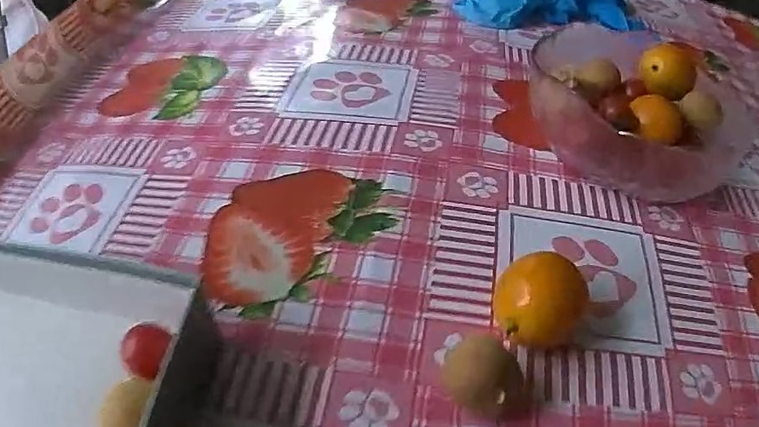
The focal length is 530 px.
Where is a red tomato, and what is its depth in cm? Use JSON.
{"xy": [144, 347], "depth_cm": 16.6}
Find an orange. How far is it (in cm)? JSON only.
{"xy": [541, 293], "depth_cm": 16.9}
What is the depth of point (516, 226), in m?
0.228
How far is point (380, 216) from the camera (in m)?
0.230
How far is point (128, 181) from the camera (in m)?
0.248
